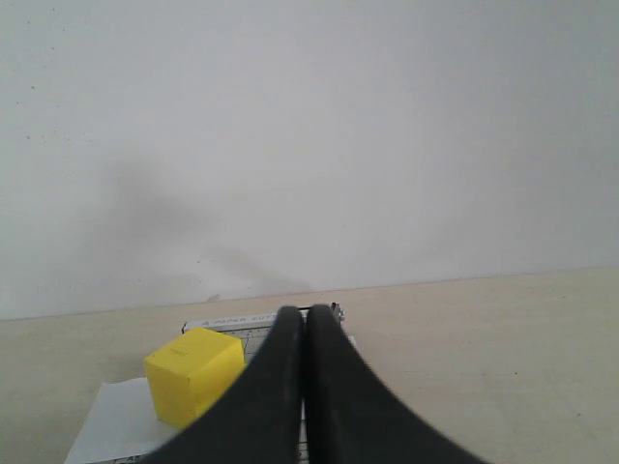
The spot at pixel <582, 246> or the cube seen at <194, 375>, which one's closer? cube seen at <194, 375>
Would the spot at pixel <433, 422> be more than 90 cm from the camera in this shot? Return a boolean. False
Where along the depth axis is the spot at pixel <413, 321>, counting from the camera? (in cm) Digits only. 60.3
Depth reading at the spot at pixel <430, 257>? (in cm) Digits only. 68.7
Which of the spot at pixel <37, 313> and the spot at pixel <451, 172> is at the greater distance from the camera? spot at pixel <37, 313>
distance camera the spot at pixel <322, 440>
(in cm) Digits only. 7.3
